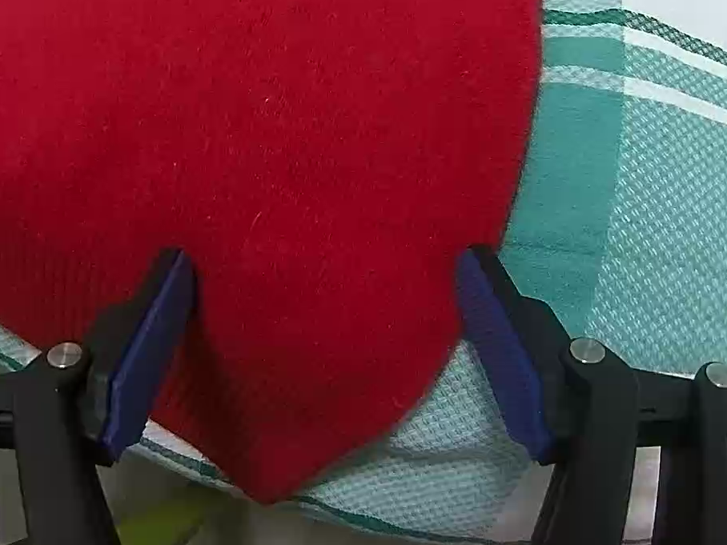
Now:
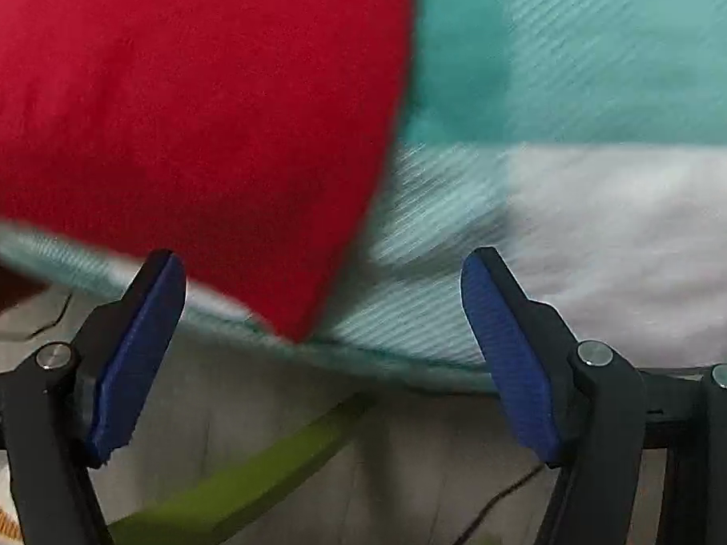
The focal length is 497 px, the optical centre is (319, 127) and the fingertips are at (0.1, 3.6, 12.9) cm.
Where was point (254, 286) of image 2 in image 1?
[230, 440]
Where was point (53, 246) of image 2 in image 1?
out of view
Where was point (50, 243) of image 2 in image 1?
out of view
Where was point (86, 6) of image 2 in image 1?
[73, 27]
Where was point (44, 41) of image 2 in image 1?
[7, 51]
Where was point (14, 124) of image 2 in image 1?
out of view
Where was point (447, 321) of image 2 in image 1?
[444, 499]
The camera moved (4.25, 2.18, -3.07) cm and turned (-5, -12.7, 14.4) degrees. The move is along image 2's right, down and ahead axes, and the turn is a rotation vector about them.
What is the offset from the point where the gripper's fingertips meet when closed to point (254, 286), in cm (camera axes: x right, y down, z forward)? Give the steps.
In image 1: (230, 440)
Lens distortion: significant, but it mostly cancels in the depth
Corrected for the turn = (230, 440) rotated by (5, 12.7, -14.4) degrees = (413, 381)
Disparity in x = 413 − 254 = 159 px
Pixels from centre = 413 − 319 = 94 px
Depth = (focal length × move right − pixels from centre × move ahead) ÷ disparity = (497 × 4.25 − 94 × (-3.07)) ÷ 159 = (2112.25 − (-288.58)) ÷ 159 = 2400.83 ÷ 159 = 15.1 cm
Right of the camera ≈ -2.1 cm
Down from the camera ≈ 5.1 cm
From the fingertips = (right, down, depth) − fingertips = (-2.1, 5.1, 15.1) − (0.1, 3.6, 12.9) = (-2.2, 1.5, 2.2) cm
Would the fingertips close on that exact spot? no
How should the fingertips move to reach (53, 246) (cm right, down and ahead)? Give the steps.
In image 1: out of view, so can't triangulate
Estimated depth ≈ 20.3 cm
Right of the camera ≈ -12.4 cm
Down from the camera ≈ 5.6 cm
From the fingertips = (right, down, depth) − fingertips = (-12.4, 5.6, 20.3) − (0.1, 3.6, 12.9) = (-12.5, 2.0, 7.4) cm
Would the fingertips close on that exact spot? no
